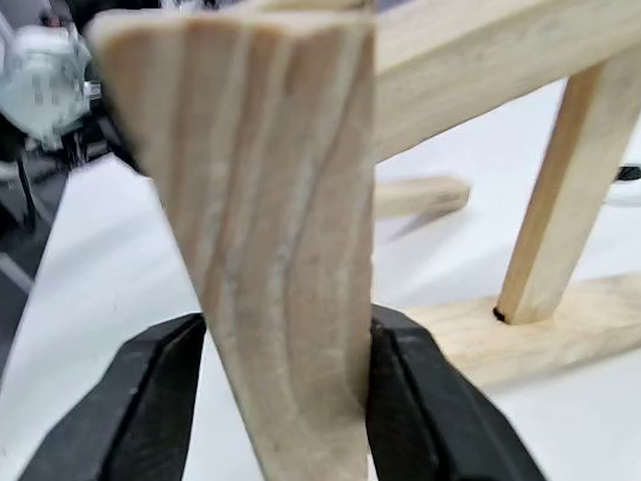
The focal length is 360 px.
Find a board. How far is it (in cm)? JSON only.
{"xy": [256, 223], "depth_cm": 6.4}
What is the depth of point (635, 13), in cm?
9.4
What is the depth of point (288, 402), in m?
0.080
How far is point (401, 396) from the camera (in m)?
0.064
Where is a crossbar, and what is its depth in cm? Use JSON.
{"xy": [509, 44], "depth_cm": 9.1}
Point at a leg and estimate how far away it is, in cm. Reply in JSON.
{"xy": [569, 187], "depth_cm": 13.9}
